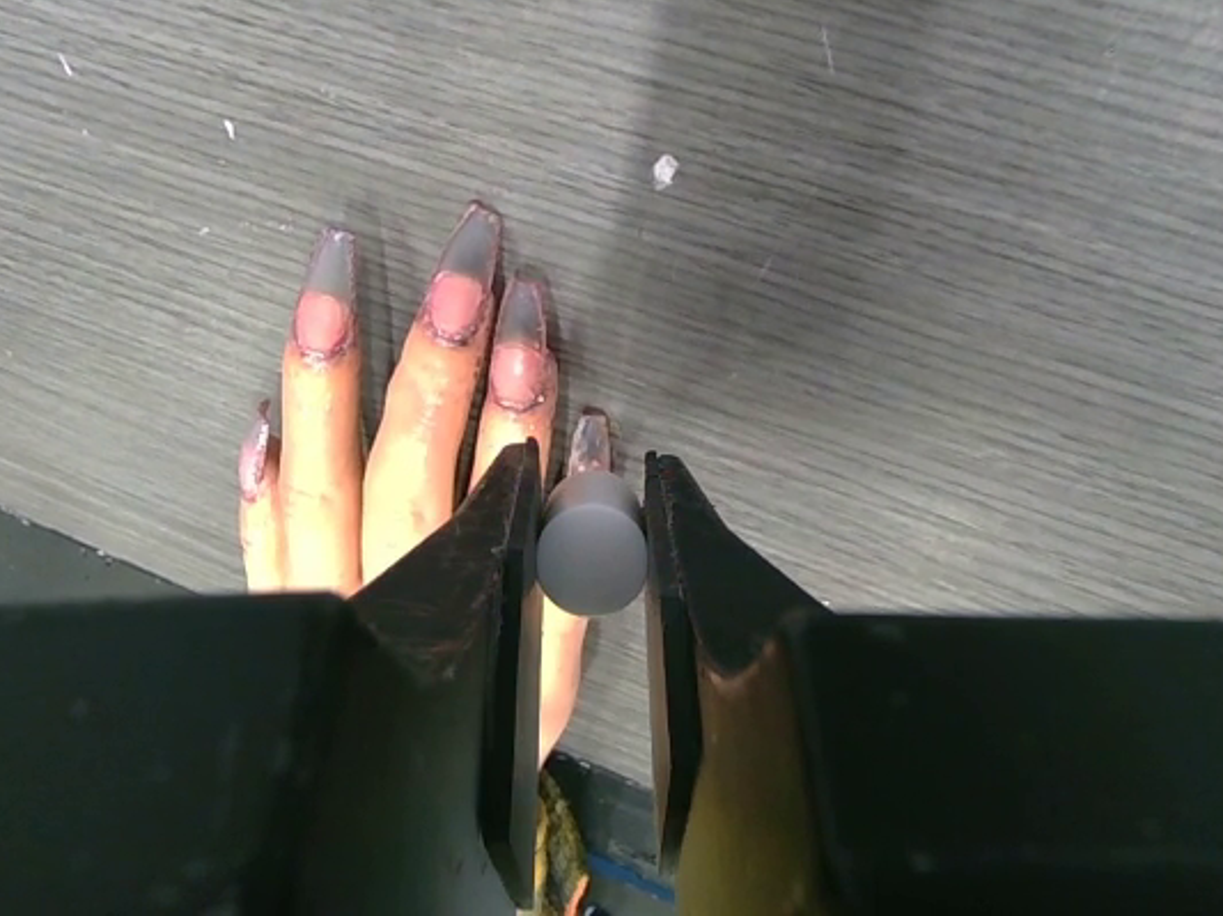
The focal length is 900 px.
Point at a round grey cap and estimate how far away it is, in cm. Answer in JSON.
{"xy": [593, 542], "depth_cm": 12.1}
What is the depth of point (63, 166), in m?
0.177
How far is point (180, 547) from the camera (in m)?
0.260
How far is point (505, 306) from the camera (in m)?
0.153
